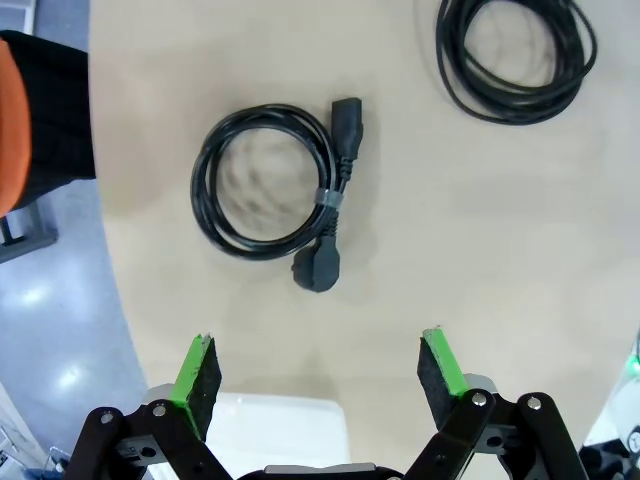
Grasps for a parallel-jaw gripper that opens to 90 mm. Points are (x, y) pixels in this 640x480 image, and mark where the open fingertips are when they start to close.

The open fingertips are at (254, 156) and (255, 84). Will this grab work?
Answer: Yes

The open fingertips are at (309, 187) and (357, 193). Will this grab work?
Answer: Yes

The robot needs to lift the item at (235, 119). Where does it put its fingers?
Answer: [[292, 210], [345, 285]]

